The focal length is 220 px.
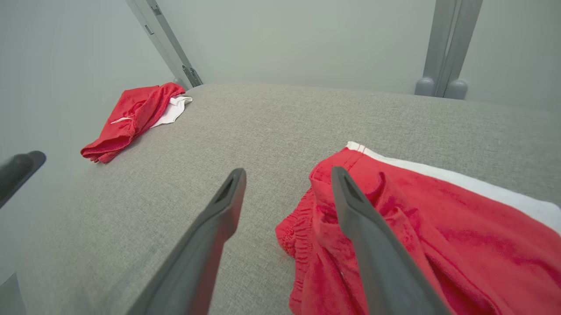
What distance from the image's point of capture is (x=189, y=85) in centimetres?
103.8

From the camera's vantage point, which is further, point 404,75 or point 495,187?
point 404,75

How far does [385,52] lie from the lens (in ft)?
1.739

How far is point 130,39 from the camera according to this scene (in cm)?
78.4

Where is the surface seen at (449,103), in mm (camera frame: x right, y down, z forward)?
(222, -72, 279)

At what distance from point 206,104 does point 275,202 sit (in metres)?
0.297

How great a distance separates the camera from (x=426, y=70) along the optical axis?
507mm

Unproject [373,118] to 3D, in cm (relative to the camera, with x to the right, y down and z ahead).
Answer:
(11.9, -4.9, 27.5)

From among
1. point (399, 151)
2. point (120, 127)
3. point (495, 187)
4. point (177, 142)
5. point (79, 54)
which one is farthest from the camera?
point (79, 54)

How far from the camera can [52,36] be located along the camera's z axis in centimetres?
61.0

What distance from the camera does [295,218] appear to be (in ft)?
0.575

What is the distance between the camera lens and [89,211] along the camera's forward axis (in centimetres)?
30.8

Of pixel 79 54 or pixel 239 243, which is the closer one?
pixel 239 243

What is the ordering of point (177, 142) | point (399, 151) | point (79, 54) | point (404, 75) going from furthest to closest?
point (79, 54) > point (404, 75) > point (177, 142) > point (399, 151)

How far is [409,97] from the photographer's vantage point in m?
0.304

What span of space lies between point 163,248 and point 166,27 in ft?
3.234

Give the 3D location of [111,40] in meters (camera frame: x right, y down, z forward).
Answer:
(-0.596, -0.415, 0.736)

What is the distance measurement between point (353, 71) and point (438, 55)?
0.664 feet

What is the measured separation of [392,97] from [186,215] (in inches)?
12.32

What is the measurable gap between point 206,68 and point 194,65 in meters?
0.088

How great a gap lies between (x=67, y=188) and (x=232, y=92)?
0.356 meters

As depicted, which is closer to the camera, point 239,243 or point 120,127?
point 239,243

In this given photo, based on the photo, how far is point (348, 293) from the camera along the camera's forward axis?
11.5 cm
